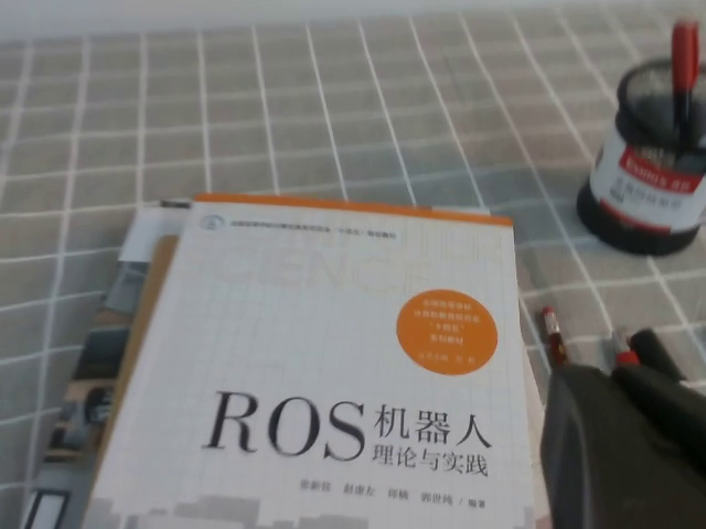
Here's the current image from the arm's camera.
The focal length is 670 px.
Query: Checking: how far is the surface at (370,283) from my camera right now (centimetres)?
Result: approx. 35.5 centimetres
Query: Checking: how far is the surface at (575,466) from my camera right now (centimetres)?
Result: approx. 8.0 centimetres
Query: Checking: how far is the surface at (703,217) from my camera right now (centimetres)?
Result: approx. 42.5 centimetres
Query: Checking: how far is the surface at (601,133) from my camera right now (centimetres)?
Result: approx. 52.2 centimetres
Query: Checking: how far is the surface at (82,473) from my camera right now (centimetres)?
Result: approx. 31.9 centimetres
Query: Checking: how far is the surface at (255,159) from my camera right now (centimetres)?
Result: approx. 50.5 centimetres
